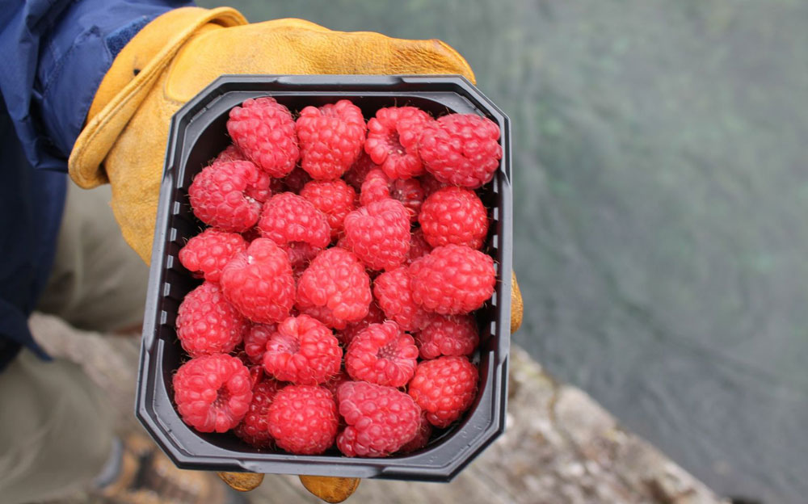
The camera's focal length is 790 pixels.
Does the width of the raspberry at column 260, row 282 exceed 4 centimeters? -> no
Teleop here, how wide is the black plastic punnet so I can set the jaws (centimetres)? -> I'd estimate 11.8 centimeters.
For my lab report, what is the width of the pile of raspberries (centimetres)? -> Just about 9.9 centimeters.
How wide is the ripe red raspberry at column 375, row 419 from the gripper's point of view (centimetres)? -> Roughly 2.2 centimeters.
